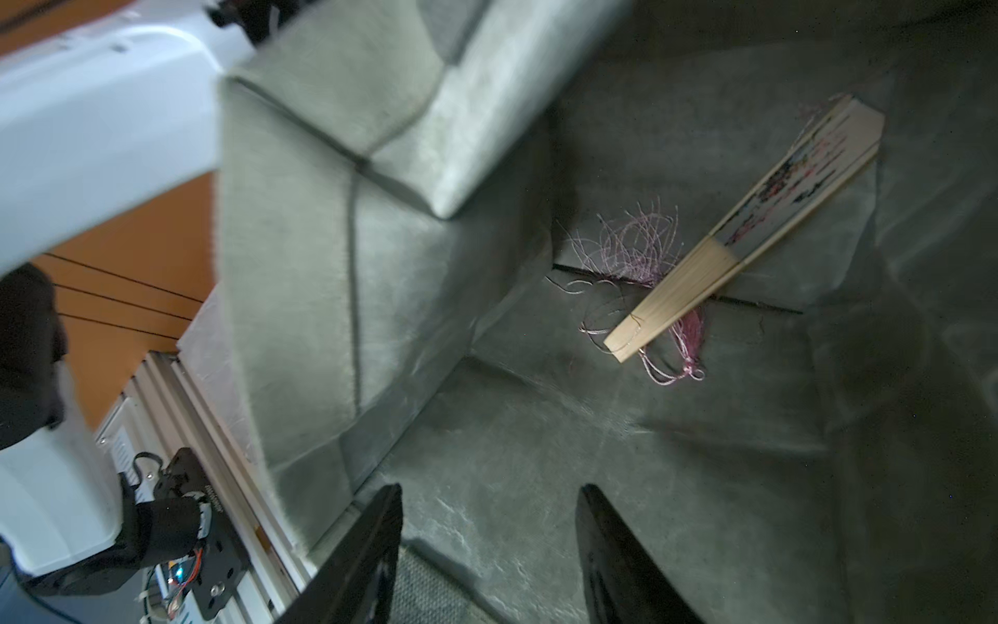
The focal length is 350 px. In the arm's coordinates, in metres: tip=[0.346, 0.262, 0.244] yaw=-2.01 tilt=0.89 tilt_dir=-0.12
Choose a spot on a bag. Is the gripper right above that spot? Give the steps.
Bag: at (540, 476)
Going straight down, the gripper lands at: (571, 478)
Error right in the picture ≈ -0.017 m
Error up in the picture ≈ 0.001 m
Picture right, in the arm's axes = (cos(yaw), sin(yaw)) = (cos(-2.01), sin(-2.01)) = (-0.425, -0.905)
Picture up, in the arm's axes = (-sin(yaw), cos(yaw)) = (0.905, -0.425)
Move = error right · picture right + error up · picture up = -0.017 · (-0.425, -0.905) + 0.001 · (0.905, -0.425) = (0.008, 0.015) m
New position = tip + move = (0.346, 0.262) + (0.008, 0.015) = (0.354, 0.277) m
Distance to move = √(0.008² + 0.015²) = 0.017 m
Lined up (within 0.02 m)? 0.017 < 0.02, so yes
